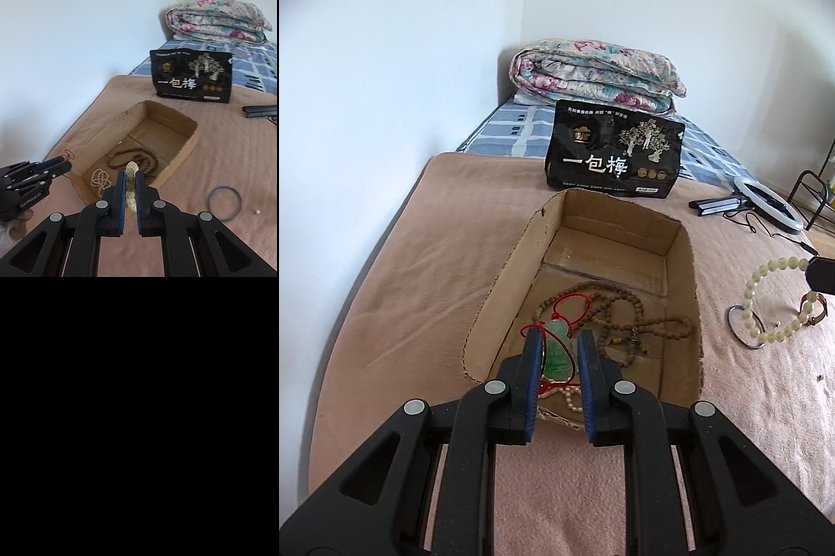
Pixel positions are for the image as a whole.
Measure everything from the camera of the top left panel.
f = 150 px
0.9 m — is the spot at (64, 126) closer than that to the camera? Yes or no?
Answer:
yes
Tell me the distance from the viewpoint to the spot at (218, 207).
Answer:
0.224 m
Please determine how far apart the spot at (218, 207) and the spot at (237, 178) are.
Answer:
0.072 m
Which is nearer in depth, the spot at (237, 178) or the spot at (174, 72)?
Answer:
the spot at (237, 178)
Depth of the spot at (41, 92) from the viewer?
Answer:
0.370 m
